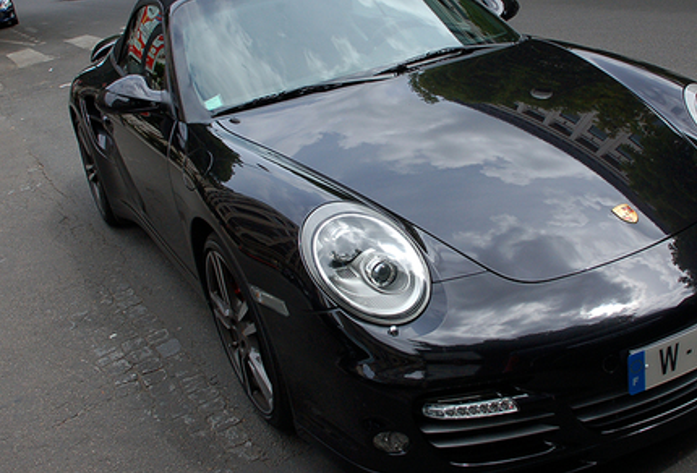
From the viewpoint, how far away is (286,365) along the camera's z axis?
2427 mm

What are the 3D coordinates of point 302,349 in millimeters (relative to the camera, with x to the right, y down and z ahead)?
(-121, 298, 2306)

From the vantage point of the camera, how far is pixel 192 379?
3.36 metres

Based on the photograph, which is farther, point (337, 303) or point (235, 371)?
point (235, 371)

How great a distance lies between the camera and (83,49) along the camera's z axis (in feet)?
53.4

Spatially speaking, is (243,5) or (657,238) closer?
(657,238)

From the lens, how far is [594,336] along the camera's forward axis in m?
2.03

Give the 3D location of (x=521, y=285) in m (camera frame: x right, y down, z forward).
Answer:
(0.43, 0.12, 2.13)

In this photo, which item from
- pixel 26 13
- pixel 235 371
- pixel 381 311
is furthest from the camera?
pixel 26 13

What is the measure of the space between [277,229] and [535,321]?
77 cm

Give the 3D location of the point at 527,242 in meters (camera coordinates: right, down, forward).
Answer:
(0.47, 0.02, 2.24)

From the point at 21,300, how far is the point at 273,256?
8.30 feet

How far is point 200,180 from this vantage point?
2889mm

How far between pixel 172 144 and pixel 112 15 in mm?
21483

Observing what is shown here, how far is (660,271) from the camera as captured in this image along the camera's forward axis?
2149mm

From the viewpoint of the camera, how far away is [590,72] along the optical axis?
3159 millimetres

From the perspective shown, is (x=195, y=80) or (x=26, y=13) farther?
(x=26, y=13)

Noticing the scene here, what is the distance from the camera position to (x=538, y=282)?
2138 mm

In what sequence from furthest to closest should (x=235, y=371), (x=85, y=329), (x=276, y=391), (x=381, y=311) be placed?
(x=85, y=329) > (x=235, y=371) > (x=276, y=391) > (x=381, y=311)

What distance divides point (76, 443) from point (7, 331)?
1.27m

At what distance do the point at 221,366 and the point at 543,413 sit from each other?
5.49ft

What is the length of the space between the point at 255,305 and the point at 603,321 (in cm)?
100

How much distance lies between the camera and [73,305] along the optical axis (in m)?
4.30
